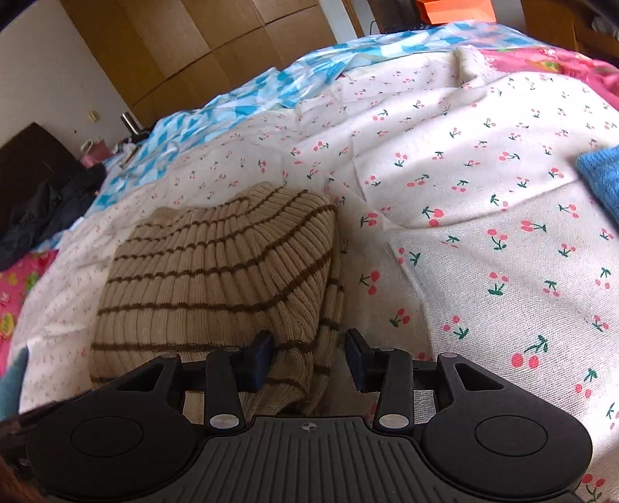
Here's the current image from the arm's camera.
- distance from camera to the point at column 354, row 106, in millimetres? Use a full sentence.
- Relative to the camera, the point at column 354, row 106 sits at a depth of 325 millimetres.
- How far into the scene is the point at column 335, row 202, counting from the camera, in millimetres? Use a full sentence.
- The point at column 335, row 202 sits 202 millimetres from the camera.
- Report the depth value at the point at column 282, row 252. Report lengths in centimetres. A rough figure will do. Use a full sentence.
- The distance from the camera to the point at column 282, row 252 is 17 centimetres.
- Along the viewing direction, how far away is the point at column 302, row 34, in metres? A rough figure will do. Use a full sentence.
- From the viewpoint of this photo, the point at column 302, row 34 is 1.56 metres away.
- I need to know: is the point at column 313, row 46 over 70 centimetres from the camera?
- yes
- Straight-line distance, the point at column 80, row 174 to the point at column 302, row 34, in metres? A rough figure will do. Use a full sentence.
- The distance of the point at column 80, row 174 from the point at column 302, row 34 is about 1.72 metres.
